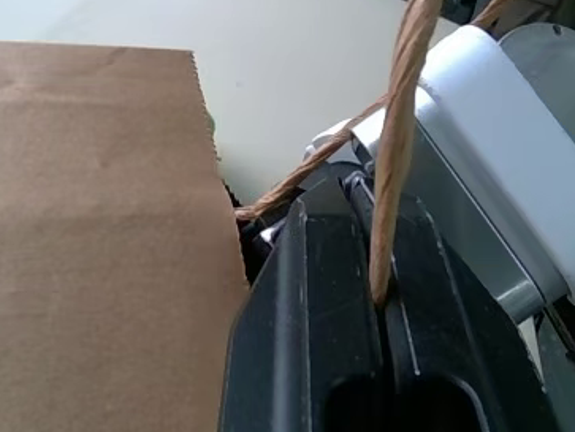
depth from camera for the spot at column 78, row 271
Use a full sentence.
Looking through the camera, the spot at column 78, row 271 is about 12.1 cm away.
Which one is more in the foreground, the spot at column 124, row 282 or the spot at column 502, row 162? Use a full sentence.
For the spot at column 124, row 282 versus the spot at column 502, row 162, closer to the camera is the spot at column 502, row 162.
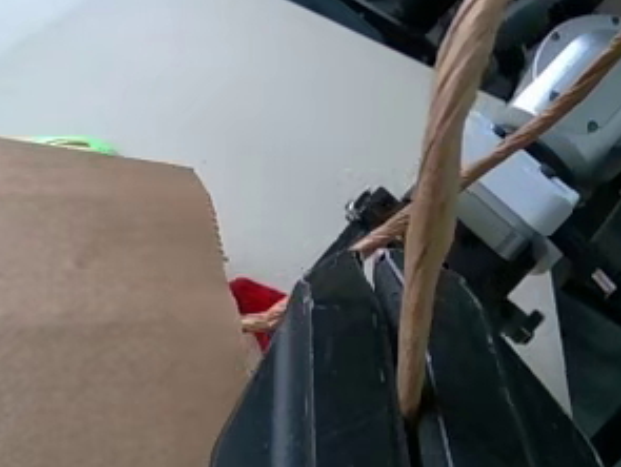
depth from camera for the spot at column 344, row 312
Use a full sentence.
Looking through the camera, the spot at column 344, row 312 is about 7.6 cm away.
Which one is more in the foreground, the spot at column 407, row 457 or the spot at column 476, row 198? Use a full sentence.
For the spot at column 407, row 457 versus the spot at column 476, row 198, closer to the camera is the spot at column 407, row 457.
